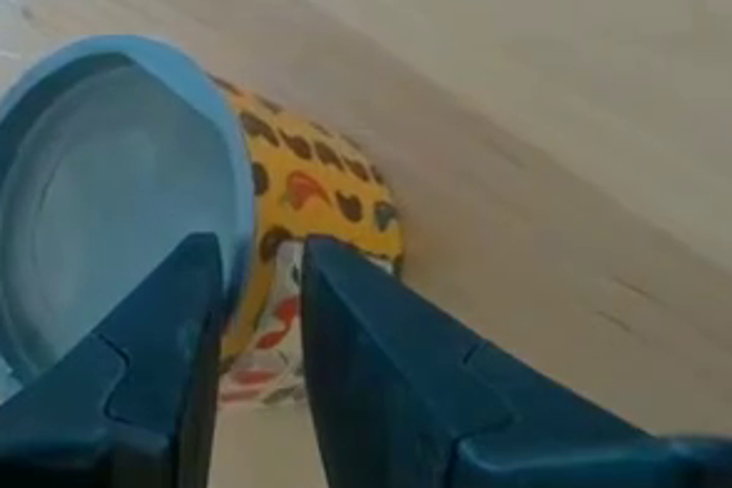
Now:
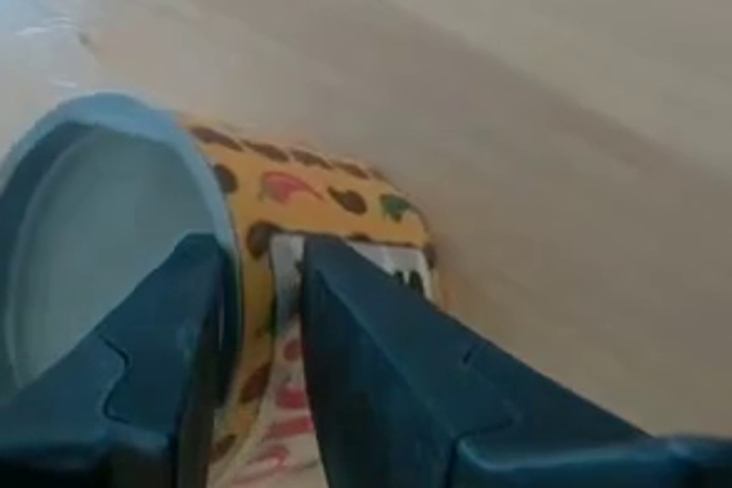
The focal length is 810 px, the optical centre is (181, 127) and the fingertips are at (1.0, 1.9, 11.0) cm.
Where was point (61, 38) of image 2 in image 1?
[2, 10]
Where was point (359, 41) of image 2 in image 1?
[296, 42]
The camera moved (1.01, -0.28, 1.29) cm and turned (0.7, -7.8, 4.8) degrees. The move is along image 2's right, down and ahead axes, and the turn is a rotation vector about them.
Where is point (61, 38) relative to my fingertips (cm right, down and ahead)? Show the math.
Match in image 1: (2, 10)
Lens distortion: small
With the camera's turn undone = (2, 10) rotated by (-0.7, 7.8, -4.8) degrees = (107, 33)
Shift in x = 107 - 61 = 46 px
Pixels from centre = 107 - 181 = -74 px
Depth = (focal length * move right - pixels from centre * move ahead) / shift = (810 * 1.01 - (-74) * 1.29) / 46 = (818.1 - (-95.46)) / 46 = 913.56 / 46 = 19.9 cm
Right of the camera = (x - centre x) * depth / focal length = (61 - 181) * 19.9 / 810 = -2.9 cm
Down from the camera = (y - centre y) * depth / focal length = (38 - 127) * 19.9 / 810 = -2.2 cm
Offset = (right, down, depth) - fingertips = (-2.9, -2.2, 19.9) - (1.0, 1.9, 11.0) = (-3.9, -4.1, 8.9) cm
Between the fingers? no
